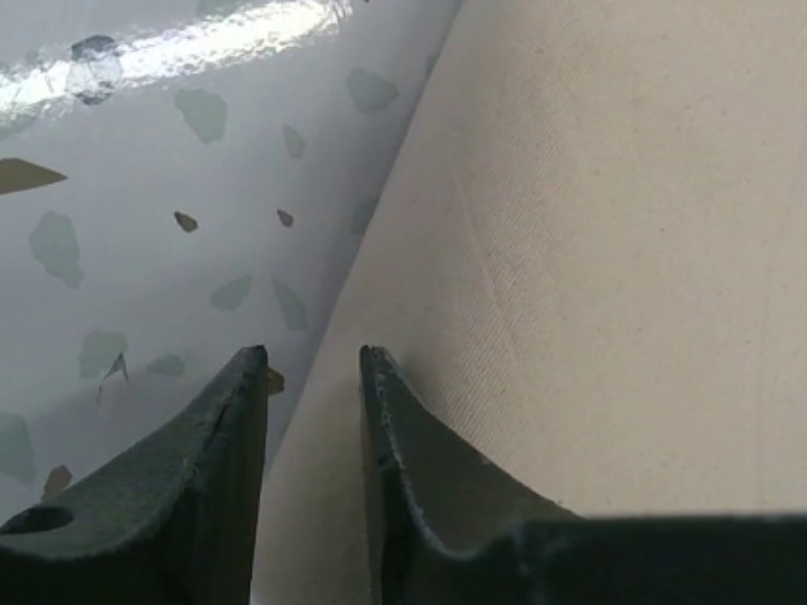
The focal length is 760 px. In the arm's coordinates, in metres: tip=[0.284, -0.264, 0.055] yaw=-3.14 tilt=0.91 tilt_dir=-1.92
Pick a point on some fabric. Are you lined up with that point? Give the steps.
Fabric: at (662, 266)
Spot straight below the gripper: (250, 331)
Offset right in the picture: about 0.060 m
Offset up in the picture: about 0.019 m
Picture right, in the arm's axes = (cos(yaw), sin(yaw)) = (cos(-3.14), sin(-3.14)) = (-1.000, -0.002)
Picture up, in the arm's axes = (-sin(yaw), cos(yaw)) = (0.002, -1.000)
Move = offset right * picture right + offset up * picture up = 0.060 * (-1.000, -0.002) + 0.019 * (0.002, -1.000) = (-0.060, -0.019) m
Goal = tip + move = (0.284, -0.264) + (-0.060, -0.019) = (0.224, -0.283) m
Length of the move = sqrt((-0.060)^2 + (-0.019)^2) = 0.063 m
Lined up (within 0.02 m)? 0.063 >= 0.02, so no
